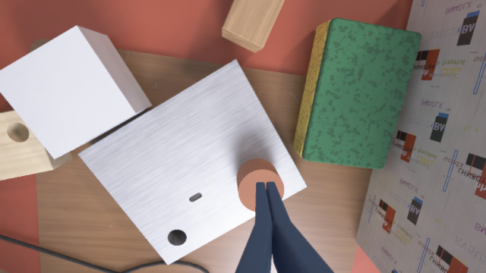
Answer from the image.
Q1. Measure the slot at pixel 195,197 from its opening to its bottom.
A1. 0.005m

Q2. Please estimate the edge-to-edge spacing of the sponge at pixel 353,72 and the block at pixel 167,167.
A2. 0.007m

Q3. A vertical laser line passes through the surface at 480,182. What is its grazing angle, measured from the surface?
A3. 0 degrees

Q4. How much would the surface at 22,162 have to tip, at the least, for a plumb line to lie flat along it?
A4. 90 degrees

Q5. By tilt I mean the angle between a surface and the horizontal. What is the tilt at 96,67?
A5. 0 degrees

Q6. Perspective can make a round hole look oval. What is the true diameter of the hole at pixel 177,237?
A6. 0.015m

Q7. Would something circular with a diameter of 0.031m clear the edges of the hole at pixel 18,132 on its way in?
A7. No

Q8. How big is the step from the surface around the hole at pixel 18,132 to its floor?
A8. 0.010m

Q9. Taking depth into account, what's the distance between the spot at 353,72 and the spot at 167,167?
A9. 0.150m

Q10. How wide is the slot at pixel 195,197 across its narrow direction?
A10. 0.005m

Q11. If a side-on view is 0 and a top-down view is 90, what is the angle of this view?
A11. 75 degrees

